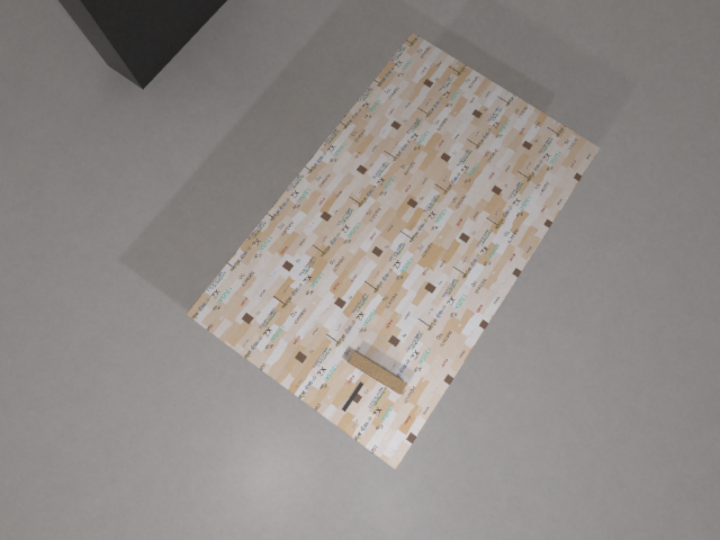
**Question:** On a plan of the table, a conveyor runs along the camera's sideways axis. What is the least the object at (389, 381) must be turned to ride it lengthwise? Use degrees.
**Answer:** 31 degrees

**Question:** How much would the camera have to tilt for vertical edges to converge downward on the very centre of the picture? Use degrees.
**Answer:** 13 degrees

